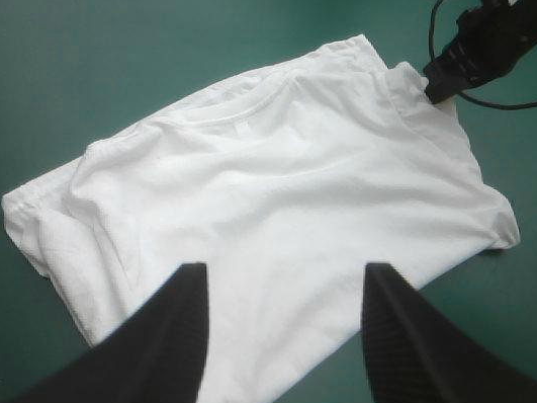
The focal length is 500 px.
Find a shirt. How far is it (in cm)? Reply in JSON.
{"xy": [269, 192], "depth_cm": 50.2}
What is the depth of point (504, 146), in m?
0.59
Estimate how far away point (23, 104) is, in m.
0.49
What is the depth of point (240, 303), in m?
0.45
